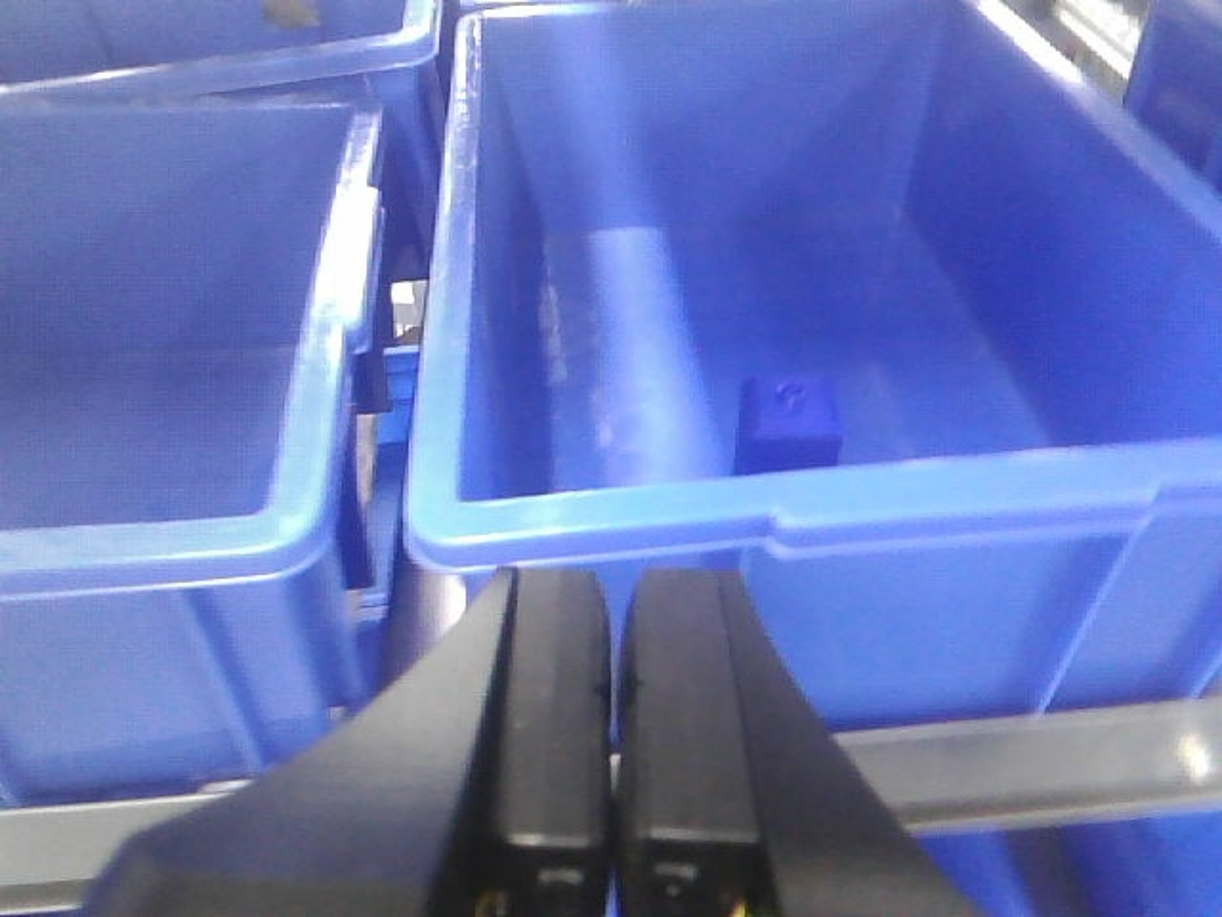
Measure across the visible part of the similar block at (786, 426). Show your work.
True span ≈ 4.9 cm
Edge pixels: (738, 428), (839, 424)
Span in the image = √((839 - 738)² + (428 - 424)²) = 101 px
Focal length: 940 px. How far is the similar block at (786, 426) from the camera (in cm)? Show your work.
Distance from the camera = focal length · true span / span in the image = 940 · 4.9 / 101 = 45.6 cm
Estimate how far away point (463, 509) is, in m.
0.302
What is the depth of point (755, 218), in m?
0.740
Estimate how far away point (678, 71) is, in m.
0.665
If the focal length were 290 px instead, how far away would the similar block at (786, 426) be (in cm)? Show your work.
Distance from the camera = focal length · true span / span in the image = 290 · 4.9 / 101 = 14.1 cm
